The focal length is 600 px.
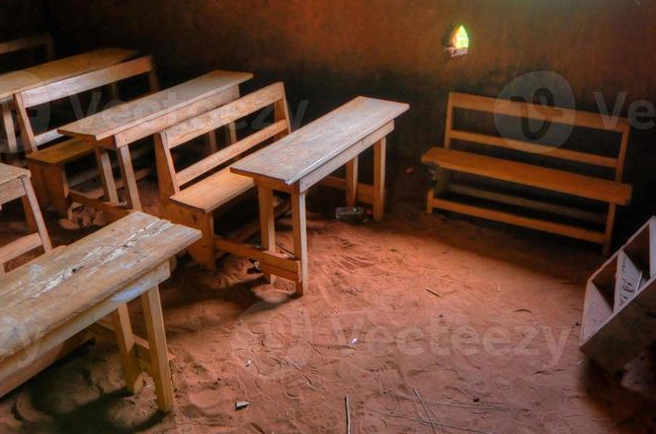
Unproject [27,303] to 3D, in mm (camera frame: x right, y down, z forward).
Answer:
(-1281, 349, 2664)

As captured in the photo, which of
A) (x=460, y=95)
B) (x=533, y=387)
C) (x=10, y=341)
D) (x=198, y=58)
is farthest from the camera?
(x=198, y=58)

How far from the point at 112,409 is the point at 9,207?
9.58 ft

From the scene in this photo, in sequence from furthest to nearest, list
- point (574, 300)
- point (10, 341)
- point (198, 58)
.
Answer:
point (198, 58) → point (574, 300) → point (10, 341)

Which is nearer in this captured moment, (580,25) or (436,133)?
(580,25)

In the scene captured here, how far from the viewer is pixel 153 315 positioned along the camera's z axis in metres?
3.10

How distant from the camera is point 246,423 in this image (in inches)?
129

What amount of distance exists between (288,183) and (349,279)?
1.07m

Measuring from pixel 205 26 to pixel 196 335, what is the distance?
11.3 feet

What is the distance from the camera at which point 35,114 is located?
6.73 meters

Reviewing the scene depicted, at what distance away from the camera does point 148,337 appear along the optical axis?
3137 millimetres

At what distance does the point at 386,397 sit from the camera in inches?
134

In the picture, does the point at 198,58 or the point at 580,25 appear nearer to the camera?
the point at 580,25

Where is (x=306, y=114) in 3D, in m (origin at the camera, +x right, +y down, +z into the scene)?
(-0.20, -1.03, 5.82)

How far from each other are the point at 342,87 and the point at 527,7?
6.00 ft

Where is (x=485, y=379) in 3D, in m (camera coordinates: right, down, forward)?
(0.90, 0.90, 3.51)

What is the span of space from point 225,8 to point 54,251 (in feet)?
11.9

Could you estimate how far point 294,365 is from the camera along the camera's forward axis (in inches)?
144

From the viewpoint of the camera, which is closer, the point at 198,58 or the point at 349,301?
the point at 349,301

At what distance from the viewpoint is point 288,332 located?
3909 millimetres

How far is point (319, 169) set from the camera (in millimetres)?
4009

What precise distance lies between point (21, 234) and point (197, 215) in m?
1.74

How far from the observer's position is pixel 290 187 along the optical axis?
370cm
